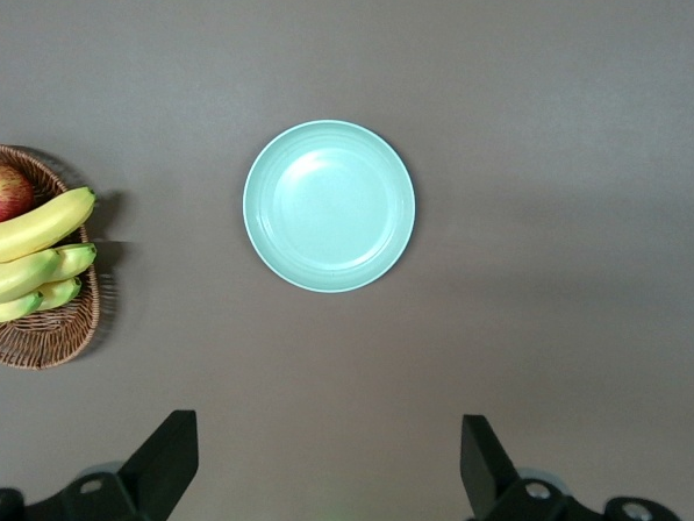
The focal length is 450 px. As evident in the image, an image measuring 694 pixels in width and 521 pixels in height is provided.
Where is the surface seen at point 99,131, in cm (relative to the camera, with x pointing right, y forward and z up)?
(-29.2, 53.8, 15.2)

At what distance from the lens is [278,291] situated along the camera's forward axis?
574mm

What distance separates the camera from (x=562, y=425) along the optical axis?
1.958 ft

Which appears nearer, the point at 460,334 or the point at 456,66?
the point at 456,66

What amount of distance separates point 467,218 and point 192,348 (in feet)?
1.29

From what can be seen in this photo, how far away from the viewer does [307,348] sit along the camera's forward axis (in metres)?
0.59

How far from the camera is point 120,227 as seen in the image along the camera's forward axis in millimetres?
564

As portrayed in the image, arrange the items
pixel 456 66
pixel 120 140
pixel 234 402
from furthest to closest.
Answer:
1. pixel 234 402
2. pixel 120 140
3. pixel 456 66

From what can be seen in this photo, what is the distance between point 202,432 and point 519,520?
615mm

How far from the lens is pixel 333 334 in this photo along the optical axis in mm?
584

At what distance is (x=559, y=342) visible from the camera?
0.57 m

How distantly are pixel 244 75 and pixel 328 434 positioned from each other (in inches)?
18.53

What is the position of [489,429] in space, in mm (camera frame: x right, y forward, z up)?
(44, 135, -52)

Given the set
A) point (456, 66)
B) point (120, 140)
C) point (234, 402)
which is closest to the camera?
point (456, 66)

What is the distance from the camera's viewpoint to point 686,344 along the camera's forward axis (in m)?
0.56

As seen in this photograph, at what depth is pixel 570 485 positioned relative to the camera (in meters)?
0.62

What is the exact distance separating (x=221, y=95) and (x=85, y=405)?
460 mm

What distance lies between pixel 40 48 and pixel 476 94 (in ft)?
1.63

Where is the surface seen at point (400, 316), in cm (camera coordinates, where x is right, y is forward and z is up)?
(6.8, 57.4, -7.2)

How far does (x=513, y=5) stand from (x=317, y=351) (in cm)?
46.4

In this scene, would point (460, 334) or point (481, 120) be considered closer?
point (481, 120)

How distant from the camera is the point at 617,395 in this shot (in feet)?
1.91
